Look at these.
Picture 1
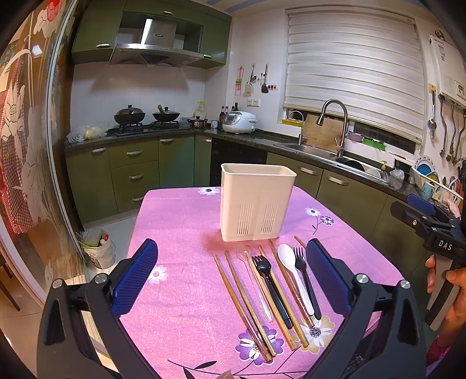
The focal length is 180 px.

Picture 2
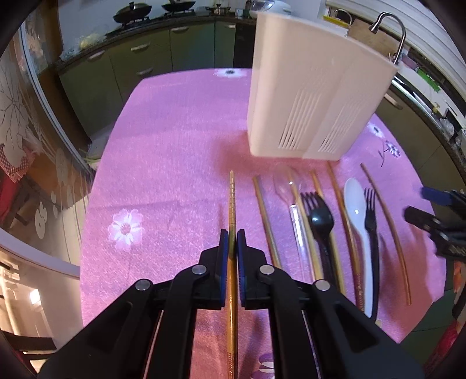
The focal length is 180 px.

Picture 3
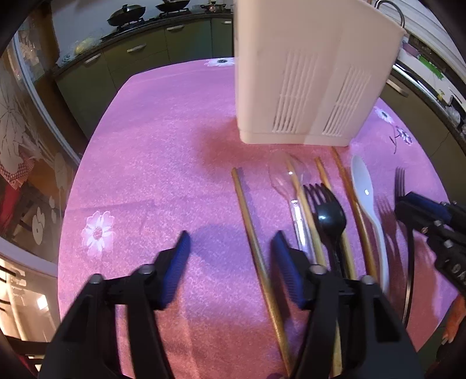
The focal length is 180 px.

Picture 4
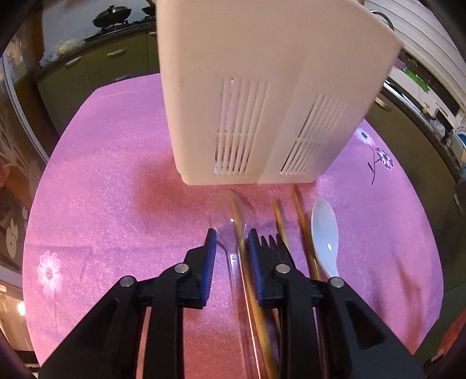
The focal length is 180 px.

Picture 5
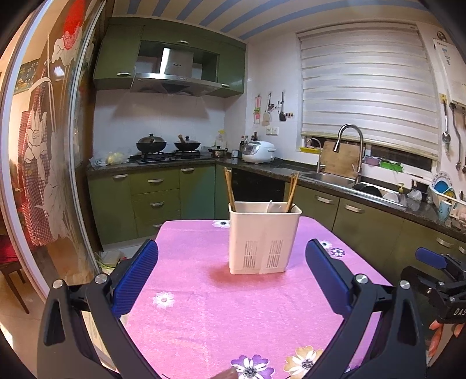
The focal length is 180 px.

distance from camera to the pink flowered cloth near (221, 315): 0.267 m
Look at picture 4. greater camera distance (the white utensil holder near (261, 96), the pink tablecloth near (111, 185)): The pink tablecloth
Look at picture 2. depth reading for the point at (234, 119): 0.249 m
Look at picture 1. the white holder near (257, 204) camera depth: 0.349 m
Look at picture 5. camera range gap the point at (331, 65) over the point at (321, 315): 0.982 m
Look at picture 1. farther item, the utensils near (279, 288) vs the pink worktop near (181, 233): The pink worktop
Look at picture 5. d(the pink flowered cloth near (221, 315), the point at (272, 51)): 2.447 m
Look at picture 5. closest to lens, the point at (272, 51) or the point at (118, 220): The point at (118, 220)
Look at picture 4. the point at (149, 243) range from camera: 0.122 m
